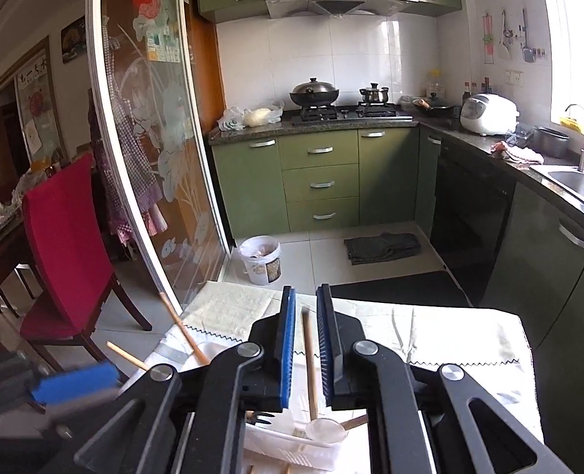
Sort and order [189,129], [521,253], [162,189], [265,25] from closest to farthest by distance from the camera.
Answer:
1. [521,253]
2. [162,189]
3. [189,129]
4. [265,25]

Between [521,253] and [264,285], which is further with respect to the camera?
[264,285]

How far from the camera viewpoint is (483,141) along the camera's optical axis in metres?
1.00

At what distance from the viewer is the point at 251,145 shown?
1.57 metres

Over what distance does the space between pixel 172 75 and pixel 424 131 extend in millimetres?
1402

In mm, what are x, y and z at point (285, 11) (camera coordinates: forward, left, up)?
(1437, 59, 1518)

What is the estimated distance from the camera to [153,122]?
957 millimetres

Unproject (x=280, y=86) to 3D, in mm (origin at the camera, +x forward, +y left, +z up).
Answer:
(1853, 90, 1112)

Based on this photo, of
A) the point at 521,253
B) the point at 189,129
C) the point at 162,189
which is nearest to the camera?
the point at 521,253

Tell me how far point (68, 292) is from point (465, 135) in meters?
1.85

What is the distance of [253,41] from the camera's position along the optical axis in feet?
5.49

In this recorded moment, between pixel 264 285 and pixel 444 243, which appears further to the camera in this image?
pixel 264 285

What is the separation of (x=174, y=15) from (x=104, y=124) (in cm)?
89.3

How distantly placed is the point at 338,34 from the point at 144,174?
169.6 centimetres

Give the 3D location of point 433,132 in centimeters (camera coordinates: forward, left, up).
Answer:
(130.9, -77.0, 56.6)

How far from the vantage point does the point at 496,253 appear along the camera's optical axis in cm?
90.7

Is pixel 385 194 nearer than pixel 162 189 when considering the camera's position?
No

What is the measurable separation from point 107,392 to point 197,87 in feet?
5.43

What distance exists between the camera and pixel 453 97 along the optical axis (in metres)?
1.61

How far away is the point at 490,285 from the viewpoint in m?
0.96

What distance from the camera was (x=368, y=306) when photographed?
0.45 meters

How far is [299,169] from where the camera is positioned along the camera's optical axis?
1.65 meters

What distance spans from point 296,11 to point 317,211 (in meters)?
1.43
